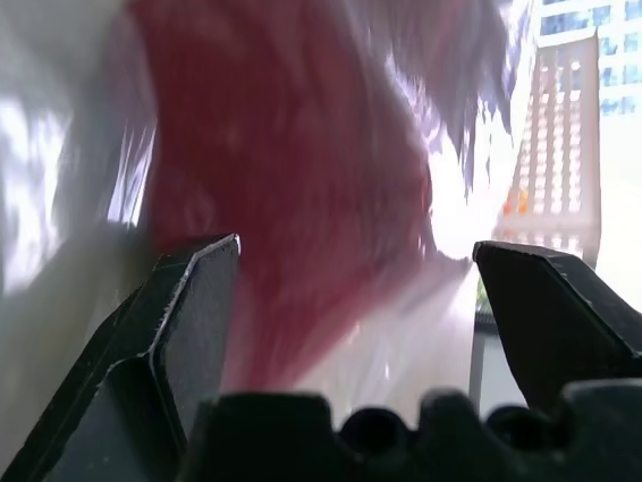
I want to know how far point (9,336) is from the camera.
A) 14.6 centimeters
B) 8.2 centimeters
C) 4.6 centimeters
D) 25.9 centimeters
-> B
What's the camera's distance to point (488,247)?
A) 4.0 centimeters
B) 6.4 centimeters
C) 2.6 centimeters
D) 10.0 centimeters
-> D
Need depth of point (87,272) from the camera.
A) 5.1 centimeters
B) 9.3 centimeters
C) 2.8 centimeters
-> B
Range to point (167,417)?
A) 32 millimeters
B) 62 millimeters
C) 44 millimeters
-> B
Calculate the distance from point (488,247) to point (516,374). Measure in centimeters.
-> 2.8 centimeters
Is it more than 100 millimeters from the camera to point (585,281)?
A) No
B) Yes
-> A
